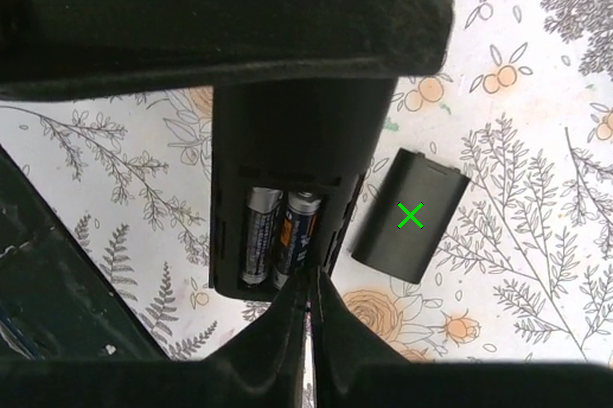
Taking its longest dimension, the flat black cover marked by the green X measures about six centimetres.
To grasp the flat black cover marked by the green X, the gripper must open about four centimetres.
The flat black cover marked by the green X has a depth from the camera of twenty-four centimetres.
